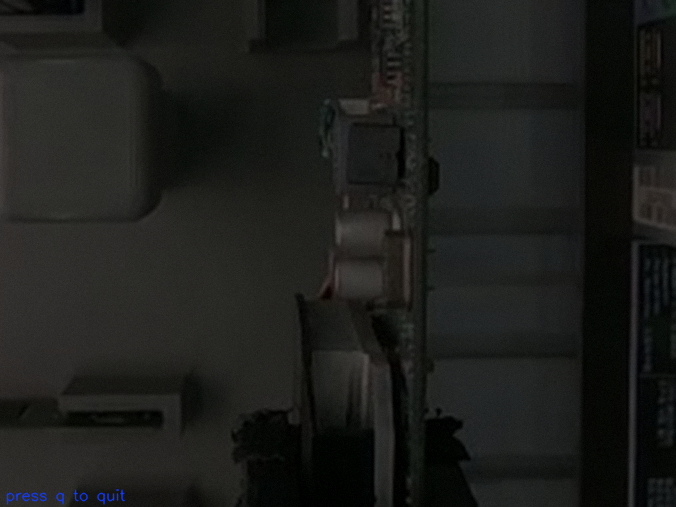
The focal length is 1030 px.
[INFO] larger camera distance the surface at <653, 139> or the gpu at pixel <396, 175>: The surface at <653, 139>.
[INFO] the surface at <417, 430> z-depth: 5.2 in.
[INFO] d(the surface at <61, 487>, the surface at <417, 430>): 8.6 in.
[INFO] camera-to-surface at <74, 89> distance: 6.8 in.
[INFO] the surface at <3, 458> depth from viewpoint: 12.6 in.
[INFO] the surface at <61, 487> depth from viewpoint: 12.7 in.
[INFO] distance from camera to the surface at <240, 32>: 12.2 in.
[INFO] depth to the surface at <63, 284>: 12.5 in.
